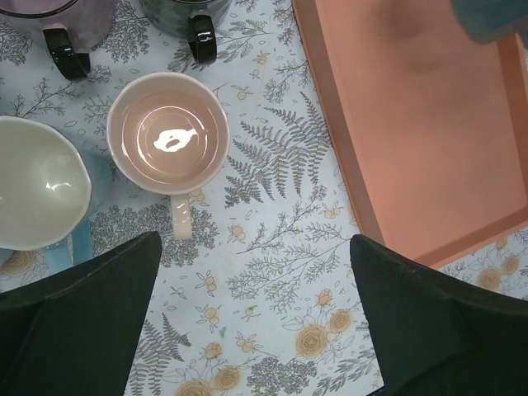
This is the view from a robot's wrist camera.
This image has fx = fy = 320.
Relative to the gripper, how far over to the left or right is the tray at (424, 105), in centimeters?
Right by 18.7 cm.
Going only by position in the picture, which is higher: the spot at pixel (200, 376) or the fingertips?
The fingertips.
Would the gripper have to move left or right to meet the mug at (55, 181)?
Left.
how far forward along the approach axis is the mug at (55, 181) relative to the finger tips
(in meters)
0.121 m.
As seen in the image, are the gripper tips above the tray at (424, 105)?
No.
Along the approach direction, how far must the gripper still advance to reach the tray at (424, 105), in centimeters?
23.2 cm.
